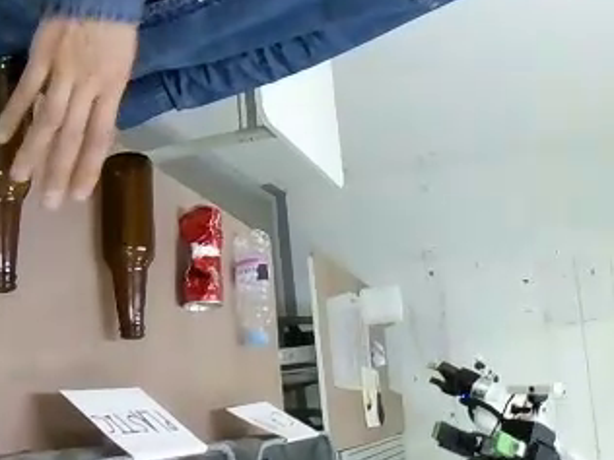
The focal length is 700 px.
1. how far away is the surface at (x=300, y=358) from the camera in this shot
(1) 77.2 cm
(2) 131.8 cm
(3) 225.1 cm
(3)
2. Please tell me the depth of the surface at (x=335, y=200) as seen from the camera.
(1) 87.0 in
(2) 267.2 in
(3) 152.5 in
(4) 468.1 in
(3)
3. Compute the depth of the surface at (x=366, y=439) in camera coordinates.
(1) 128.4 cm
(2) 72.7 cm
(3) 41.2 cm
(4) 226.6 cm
(4)
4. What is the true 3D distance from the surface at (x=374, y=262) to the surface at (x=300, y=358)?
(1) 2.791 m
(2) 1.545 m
(2)
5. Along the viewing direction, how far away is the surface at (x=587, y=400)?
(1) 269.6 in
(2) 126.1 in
(2)
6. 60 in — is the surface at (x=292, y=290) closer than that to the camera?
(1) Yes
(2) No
(2)
